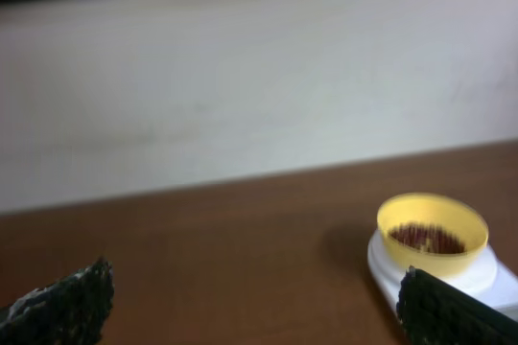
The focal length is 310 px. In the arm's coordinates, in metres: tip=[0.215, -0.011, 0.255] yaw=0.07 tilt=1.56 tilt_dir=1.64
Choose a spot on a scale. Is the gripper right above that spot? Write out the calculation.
Scale: at (487, 281)
Where the gripper would land: below the picture
Gap right in the picture ≈ 0.238 m
Gap up in the picture ≈ 0.191 m
Picture right, in the arm's axes = (cos(yaw), sin(yaw)) = (cos(0.07), sin(0.07)) = (0.998, 0.070)
Picture up, in the arm's axes = (-sin(yaw), cos(yaw)) = (-0.070, 0.998)
Move = gap right × picture right + gap up × picture up = 0.238 × (0.998, 0.070) + 0.191 × (-0.070, 0.998) = (0.224, 0.207) m
Target = tip + move = (0.215, -0.011) + (0.224, 0.207) = (0.439, 0.196) m
Distance to move = √(0.224² + 0.207²) = 0.305 m
Lined up (within 0.02 m)? 0.305 ≥ 0.02, so no
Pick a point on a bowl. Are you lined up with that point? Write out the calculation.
Bowl: at (424, 209)
Where the gripper would land: below the picture
Gap right in the picture ≈ 0.205 m
Gap up in the picture ≈ 0.286 m
Picture right, in the arm's axes = (cos(yaw), sin(yaw)) = (cos(0.07), sin(0.07)) = (0.998, 0.070)
Picture up, in the arm's axes = (-sin(yaw), cos(yaw)) = (-0.070, 0.998)
Move = gap right × picture right + gap up × picture up = 0.205 × (0.998, 0.070) + 0.286 × (-0.070, 0.998) = (0.185, 0.300) m
Target = tip + move = (0.215, -0.011) + (0.185, 0.300) = (0.400, 0.289) m
Distance to move = √(0.185² + 0.300²) = 0.352 m
Lined up (within 0.02 m)? 0.352 ≥ 0.02, so no
